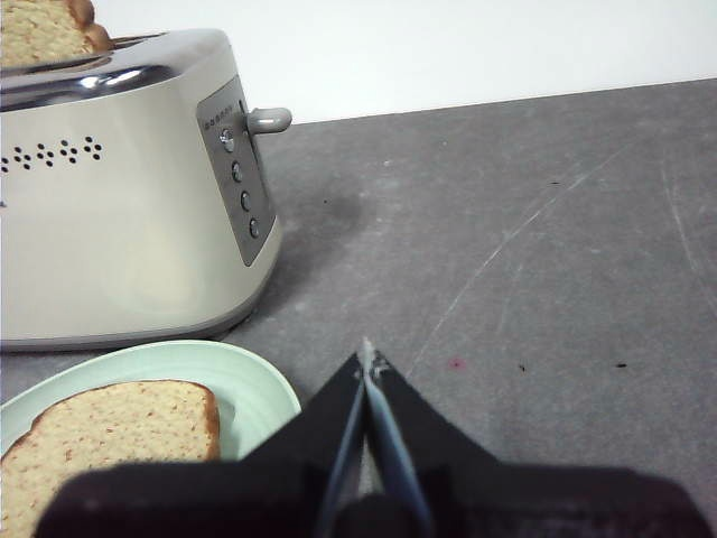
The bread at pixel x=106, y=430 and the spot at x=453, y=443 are 24 centimeters apart.
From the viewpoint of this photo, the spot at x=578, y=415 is 26 centimeters away.
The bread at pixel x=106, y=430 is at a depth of 27 centimeters.
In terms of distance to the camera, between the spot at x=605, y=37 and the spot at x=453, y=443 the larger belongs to the spot at x=605, y=37.
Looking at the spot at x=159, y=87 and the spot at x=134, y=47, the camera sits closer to the spot at x=159, y=87.
